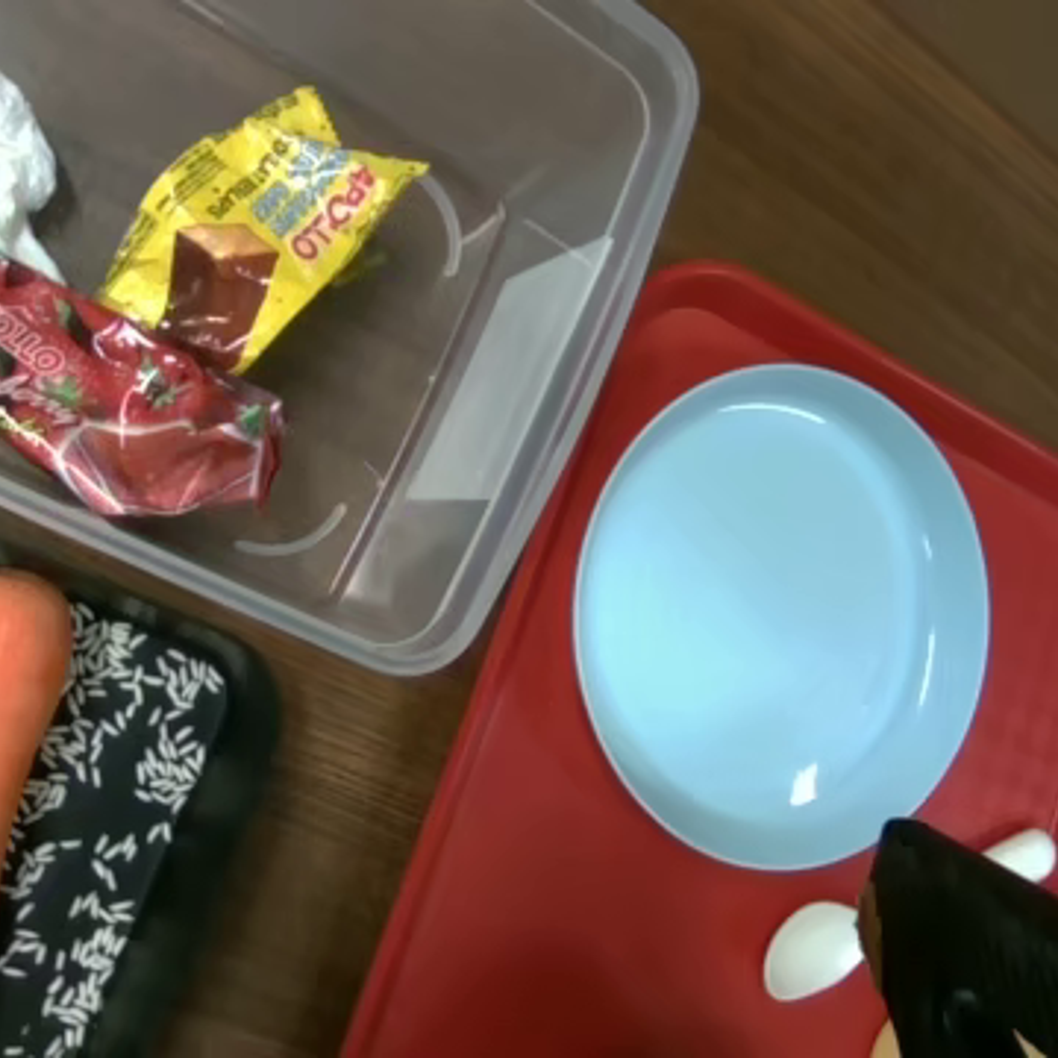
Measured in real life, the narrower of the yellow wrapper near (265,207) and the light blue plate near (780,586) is the yellow wrapper.
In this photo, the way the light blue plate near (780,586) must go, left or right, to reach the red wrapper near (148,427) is left.
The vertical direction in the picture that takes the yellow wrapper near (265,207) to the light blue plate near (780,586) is down.
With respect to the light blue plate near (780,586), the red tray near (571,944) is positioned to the left in the frame.
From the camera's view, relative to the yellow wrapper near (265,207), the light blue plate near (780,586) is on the right.
